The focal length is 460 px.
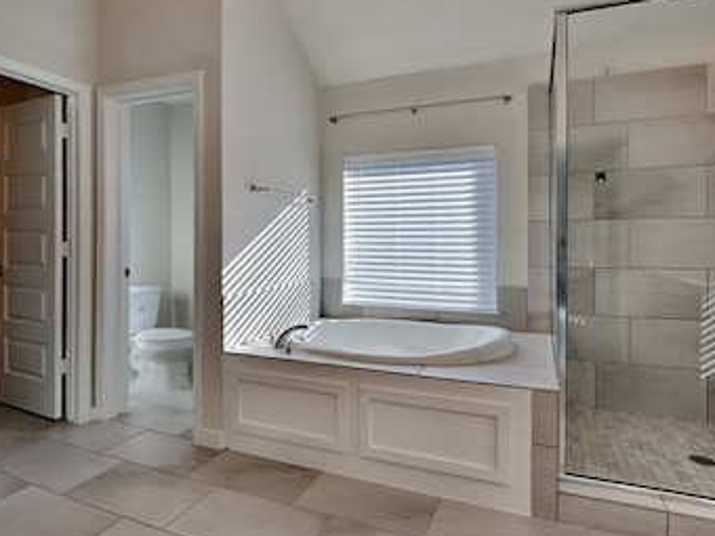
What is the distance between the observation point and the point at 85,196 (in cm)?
273

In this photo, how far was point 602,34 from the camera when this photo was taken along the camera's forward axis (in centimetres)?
225

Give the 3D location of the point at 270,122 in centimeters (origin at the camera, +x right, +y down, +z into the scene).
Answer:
(-50, -88, 272)

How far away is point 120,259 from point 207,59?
4.18ft

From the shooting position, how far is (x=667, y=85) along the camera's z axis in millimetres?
2386

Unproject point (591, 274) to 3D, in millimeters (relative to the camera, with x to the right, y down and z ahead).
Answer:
(1360, 27, 2522)

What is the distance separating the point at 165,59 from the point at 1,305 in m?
1.89

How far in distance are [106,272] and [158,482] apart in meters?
1.25

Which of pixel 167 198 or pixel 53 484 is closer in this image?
pixel 53 484

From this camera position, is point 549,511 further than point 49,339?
No

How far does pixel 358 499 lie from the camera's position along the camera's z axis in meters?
1.98

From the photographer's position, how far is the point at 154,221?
4.32 m

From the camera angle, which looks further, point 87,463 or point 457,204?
point 457,204

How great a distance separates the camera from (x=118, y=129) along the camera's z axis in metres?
2.78

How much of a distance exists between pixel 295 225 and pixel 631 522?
2343mm

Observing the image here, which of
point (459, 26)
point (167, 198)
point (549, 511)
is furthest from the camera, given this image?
point (167, 198)

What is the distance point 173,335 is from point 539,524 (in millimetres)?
2774

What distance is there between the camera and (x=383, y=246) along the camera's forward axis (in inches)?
128

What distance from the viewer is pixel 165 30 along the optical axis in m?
2.50

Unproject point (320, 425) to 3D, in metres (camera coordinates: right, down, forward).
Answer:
(-0.15, 0.72, 2.20)

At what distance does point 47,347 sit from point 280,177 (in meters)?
1.66

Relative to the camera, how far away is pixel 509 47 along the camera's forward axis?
8.87 feet

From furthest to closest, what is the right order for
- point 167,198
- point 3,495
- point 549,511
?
point 167,198, point 3,495, point 549,511
